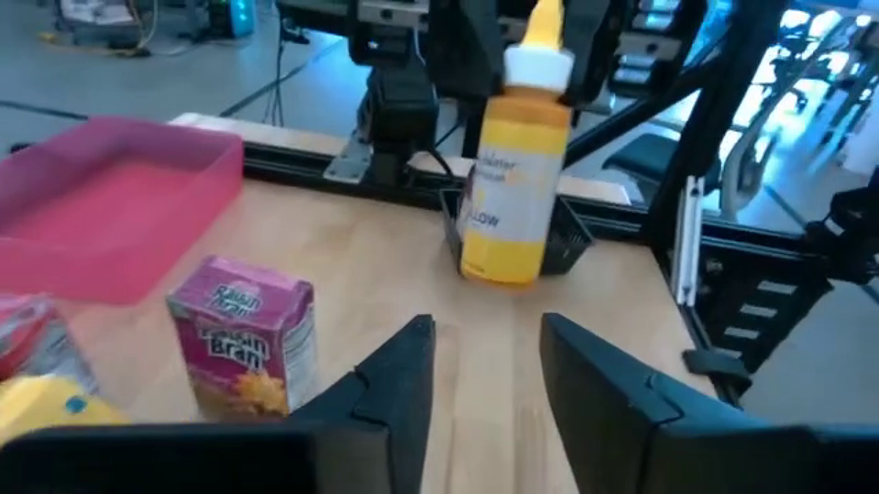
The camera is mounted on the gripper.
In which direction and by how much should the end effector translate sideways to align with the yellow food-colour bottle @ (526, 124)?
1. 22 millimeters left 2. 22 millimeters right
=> 2
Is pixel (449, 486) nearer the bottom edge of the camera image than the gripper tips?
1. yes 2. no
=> 1
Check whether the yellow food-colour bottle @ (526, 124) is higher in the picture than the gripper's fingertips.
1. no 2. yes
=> 2
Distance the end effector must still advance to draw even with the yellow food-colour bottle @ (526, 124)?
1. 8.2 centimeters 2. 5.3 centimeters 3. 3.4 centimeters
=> 1
